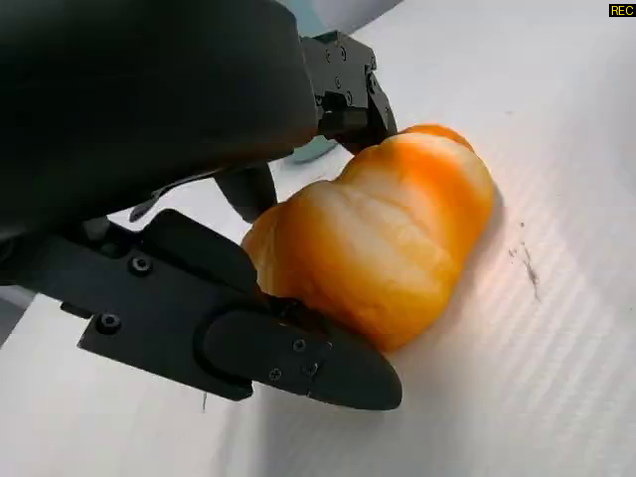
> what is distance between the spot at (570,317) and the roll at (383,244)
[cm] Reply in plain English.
The straight-line distance between the spot at (570,317) and the roll at (383,244) is 5.3 centimetres.
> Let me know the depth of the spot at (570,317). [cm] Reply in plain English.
The distance between the lens and the spot at (570,317) is 10.3 centimetres.
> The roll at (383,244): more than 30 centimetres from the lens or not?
no
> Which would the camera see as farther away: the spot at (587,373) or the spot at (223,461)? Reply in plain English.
Of the spot at (587,373) and the spot at (223,461), the more distant from the viewpoint is the spot at (223,461).
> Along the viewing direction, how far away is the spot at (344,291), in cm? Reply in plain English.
The spot at (344,291) appears at a camera distance of 11.0 centimetres.
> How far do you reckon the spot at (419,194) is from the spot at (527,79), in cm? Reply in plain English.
The actual distance between the spot at (419,194) and the spot at (527,79) is close to 9.3 centimetres.
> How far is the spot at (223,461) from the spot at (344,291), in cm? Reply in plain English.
The vector from the spot at (223,461) to the spot at (344,291) has a length of 9.3 centimetres.
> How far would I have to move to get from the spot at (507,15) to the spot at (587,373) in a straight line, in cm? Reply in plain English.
The direct distance between the spot at (507,15) and the spot at (587,373) works out to 19.7 centimetres.
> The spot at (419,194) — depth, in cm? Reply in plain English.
Looking through the camera, the spot at (419,194) is about 12.3 centimetres away.
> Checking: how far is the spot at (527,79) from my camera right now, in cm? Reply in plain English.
Judging by eye, the spot at (527,79) is 16.9 centimetres from the camera.
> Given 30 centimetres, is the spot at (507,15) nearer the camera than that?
yes
